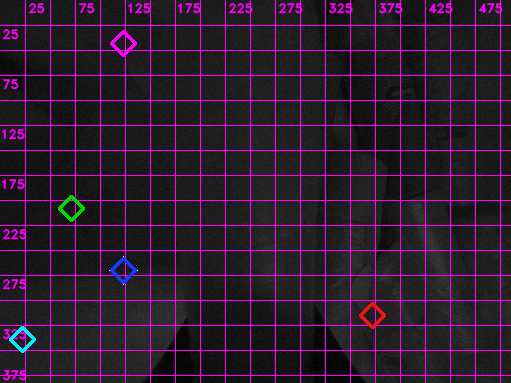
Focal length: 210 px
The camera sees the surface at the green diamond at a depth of 13.5 cm.
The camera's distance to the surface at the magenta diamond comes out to 10.3 cm.
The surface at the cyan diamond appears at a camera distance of 12.8 cm.
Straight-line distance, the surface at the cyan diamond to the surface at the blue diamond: 6.6 cm.
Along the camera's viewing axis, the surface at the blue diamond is 14.4 cm out.
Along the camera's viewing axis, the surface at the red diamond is 16.4 cm out.
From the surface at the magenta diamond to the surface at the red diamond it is 22.6 cm.
